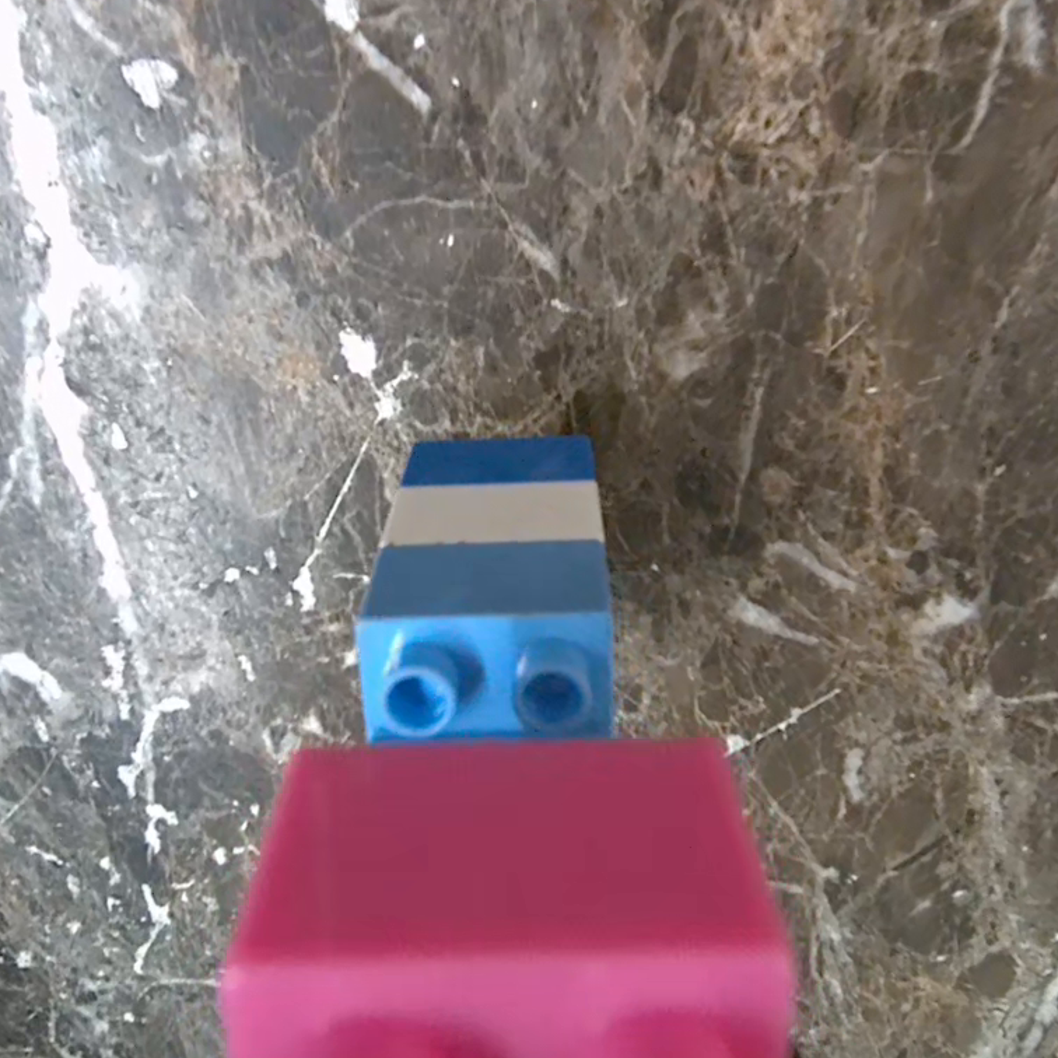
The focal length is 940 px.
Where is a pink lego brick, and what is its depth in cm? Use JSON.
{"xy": [504, 978], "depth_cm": 5.8}
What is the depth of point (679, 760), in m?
0.071
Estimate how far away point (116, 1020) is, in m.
0.273
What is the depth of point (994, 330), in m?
0.200
